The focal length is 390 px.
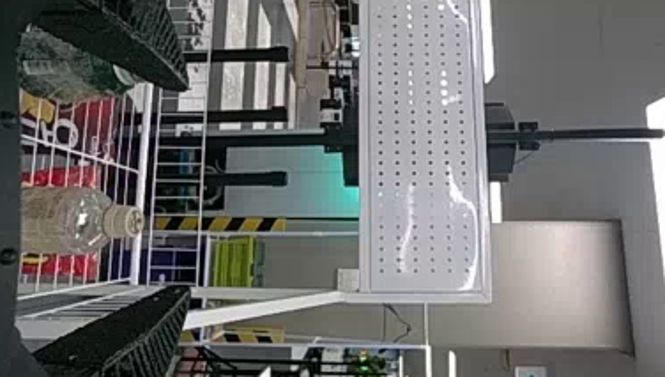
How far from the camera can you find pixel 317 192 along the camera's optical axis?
2299 mm

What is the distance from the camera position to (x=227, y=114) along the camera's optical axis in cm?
187.2

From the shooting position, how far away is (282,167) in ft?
7.690

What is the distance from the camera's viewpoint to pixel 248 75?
410.7cm

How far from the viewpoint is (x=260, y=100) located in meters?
4.559

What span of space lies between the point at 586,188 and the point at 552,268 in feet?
2.292

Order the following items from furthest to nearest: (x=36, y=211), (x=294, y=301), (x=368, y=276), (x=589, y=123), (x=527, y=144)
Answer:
(x=589, y=123), (x=527, y=144), (x=368, y=276), (x=294, y=301), (x=36, y=211)

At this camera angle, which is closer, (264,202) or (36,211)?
(36,211)

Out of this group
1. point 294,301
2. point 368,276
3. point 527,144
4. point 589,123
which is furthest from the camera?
point 589,123

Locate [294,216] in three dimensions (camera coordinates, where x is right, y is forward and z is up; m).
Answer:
(-0.224, 2.287, -0.167)

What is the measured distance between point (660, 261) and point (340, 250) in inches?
62.80

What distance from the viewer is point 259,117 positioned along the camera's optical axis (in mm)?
1863

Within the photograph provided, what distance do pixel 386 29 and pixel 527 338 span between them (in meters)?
2.018

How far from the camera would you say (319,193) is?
7.535 ft

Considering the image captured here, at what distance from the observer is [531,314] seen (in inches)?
80.56

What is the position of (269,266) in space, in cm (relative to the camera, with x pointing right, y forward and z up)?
(-36.3, 224.1, -45.1)

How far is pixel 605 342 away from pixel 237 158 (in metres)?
2.296

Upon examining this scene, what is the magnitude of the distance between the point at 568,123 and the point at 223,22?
2.915 m

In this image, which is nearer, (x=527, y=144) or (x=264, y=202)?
(x=527, y=144)

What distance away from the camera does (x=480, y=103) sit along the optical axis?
58.8 cm

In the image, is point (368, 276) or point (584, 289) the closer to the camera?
point (368, 276)

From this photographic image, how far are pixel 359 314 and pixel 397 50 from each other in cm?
177.3

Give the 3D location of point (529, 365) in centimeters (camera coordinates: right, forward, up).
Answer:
(148.5, 284.0, -133.2)
